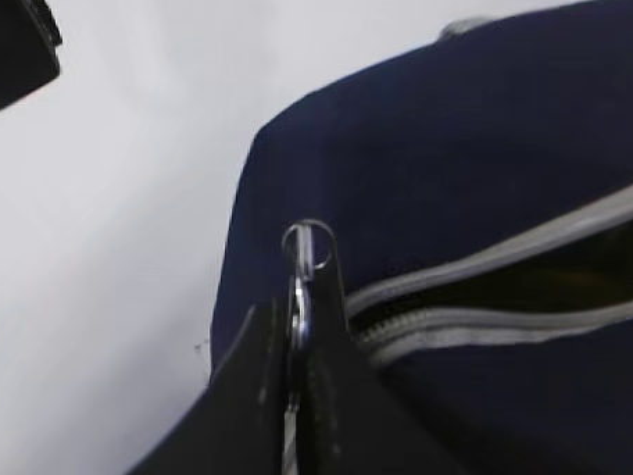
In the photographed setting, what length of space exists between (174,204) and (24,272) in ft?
0.30

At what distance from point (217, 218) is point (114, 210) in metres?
0.06

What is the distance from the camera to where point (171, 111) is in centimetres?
46.1

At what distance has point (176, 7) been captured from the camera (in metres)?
0.54

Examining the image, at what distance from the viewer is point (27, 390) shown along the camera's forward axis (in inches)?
13.38

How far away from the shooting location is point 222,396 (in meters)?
0.09

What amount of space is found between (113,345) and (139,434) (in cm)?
4.9

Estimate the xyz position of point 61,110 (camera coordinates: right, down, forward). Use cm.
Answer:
(-17.5, -8.7, 46.0)

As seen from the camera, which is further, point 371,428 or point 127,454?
point 127,454

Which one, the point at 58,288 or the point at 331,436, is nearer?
the point at 331,436

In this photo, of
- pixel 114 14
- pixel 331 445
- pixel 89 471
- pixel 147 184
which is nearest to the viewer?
pixel 331 445

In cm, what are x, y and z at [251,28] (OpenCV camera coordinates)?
(-5.0, -16.3, 52.3)

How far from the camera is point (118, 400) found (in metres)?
0.34

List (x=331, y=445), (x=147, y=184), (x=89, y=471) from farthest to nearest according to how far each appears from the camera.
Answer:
1. (x=147, y=184)
2. (x=89, y=471)
3. (x=331, y=445)

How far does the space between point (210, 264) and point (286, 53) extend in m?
0.20

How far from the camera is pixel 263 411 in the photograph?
0.276 ft

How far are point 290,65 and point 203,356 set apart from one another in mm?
243

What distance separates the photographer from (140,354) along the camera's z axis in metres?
0.35

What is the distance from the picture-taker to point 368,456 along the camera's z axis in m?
0.07

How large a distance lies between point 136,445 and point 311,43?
0.32m

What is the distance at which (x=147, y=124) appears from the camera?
0.45 m

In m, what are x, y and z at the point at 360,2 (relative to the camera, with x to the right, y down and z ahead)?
(0.035, -0.190, 0.544)

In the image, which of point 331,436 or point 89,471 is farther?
point 89,471
